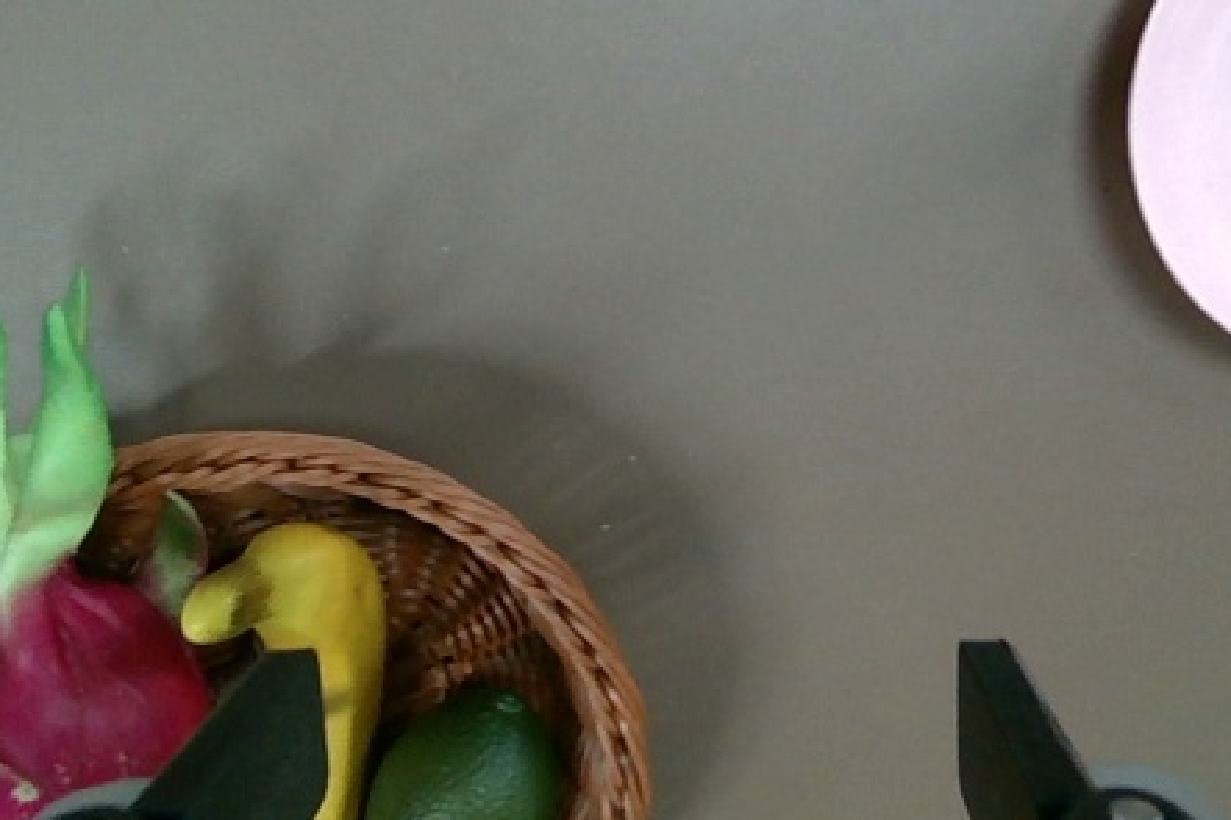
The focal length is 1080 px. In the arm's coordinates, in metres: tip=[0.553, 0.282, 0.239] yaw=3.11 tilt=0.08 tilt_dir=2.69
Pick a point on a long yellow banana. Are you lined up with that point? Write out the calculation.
Long yellow banana: pixel (301, 587)
Going straight down, the gripper lands at: (629, 336)
Gap right in the picture ≈ -0.099 m
Gap up in the picture ≈ -0.056 m
Picture right, in the arm's axes = (cos(yaw), sin(yaw)) = (cos(3.11), sin(3.11)) = (-1.000, 0.032)
Picture up, in the arm's axes = (-sin(yaw), cos(yaw)) = (-0.032, -1.000)
Move = gap right * picture right + gap up * picture up = -0.099 * (-1.000, 0.032) + (-0.056) * (-0.032, -1.000) = (0.101, 0.053) m
Target = tip + move = (0.553, 0.282) + (0.101, 0.053) = (0.654, 0.335) m
Distance to move = sqrt(0.101^2 + 0.053^2) = 0.114 m
Lined up (within 0.02 m)? 0.114 >= 0.02, so no
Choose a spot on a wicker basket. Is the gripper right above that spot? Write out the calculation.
Wicker basket: pixel (487, 607)
Going straight down, the gripper lands at: (629, 336)
Gap right in the picture ≈ -0.055 m
Gap up in the picture ≈ -0.099 m
Picture right, in the arm's axes = (cos(yaw), sin(yaw)) = (cos(3.11), sin(3.11)) = (-1.000, 0.032)
Picture up, in the arm's axes = (-sin(yaw), cos(yaw)) = (-0.032, -1.000)
Move = gap right * picture right + gap up * picture up = -0.055 * (-1.000, 0.032) + (-0.099) * (-0.032, -1.000) = (0.058, 0.097) m
Target = tip + move = (0.553, 0.282) + (0.058, 0.097) = (0.611, 0.379) m
Distance to move = sqrt(0.058^2 + 0.097^2) = 0.113 m
Lined up (within 0.02 m)? 0.113 >= 0.02, so no
